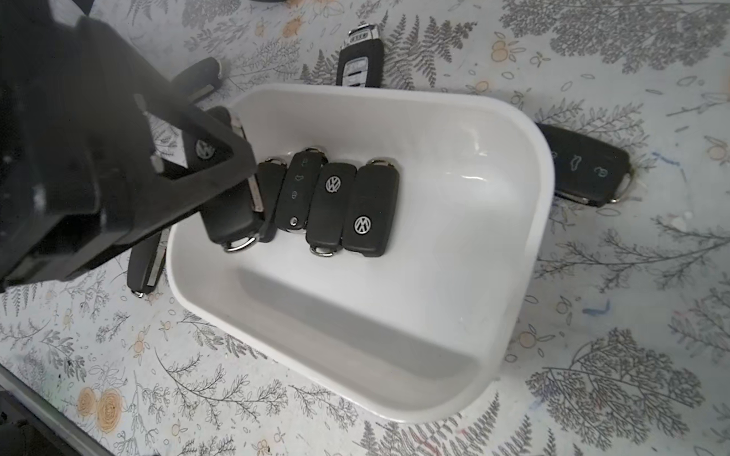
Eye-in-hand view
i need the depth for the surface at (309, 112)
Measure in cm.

Approx. 28.3 cm

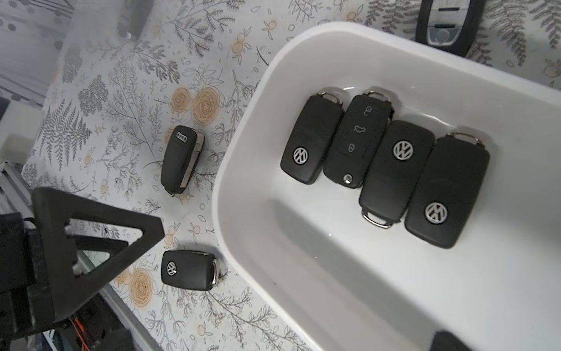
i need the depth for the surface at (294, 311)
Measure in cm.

Approx. 18.7 cm

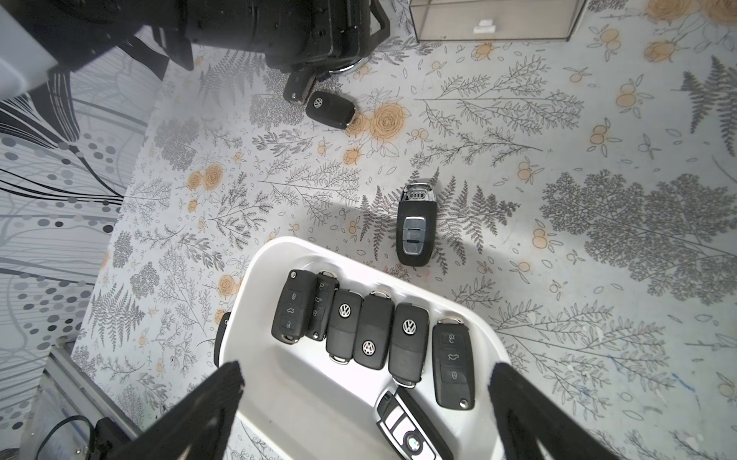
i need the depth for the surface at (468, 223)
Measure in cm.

Approx. 25.1 cm

